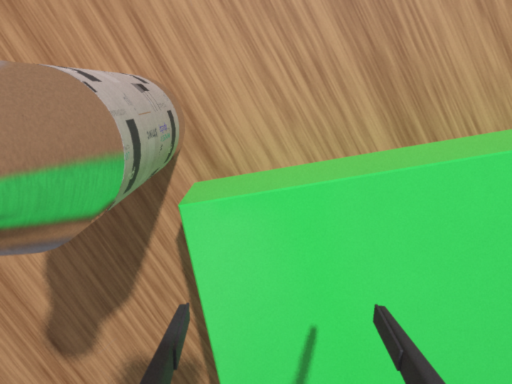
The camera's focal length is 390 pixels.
| the bottle at pixel (76, 148) sideways distance from gripper (mm; use signs: + is right) | -50 |
| jaws-to-spot at pixel (313, 191) translation (mm; positive means right and down and forward) | [17, -25, 51] |
| lateral correction for the box at pixel (353, 252) (mm; positive means right) | 35 |
| gripper-frame in-plane end effector move to the spot at pixel (191, 140) (mm; positive means right and down) | [-41, -40] |
| remaining stroke from fingertips to the box at pixel (353, 252) (mm) | 50 |
| the spot at pixel (431, 301) offset from the gripper tips along pointing direction (mm) | 49 |
| forward reach from the jaw tips to the spot at pixel (191, 140) (mm) | 97 |
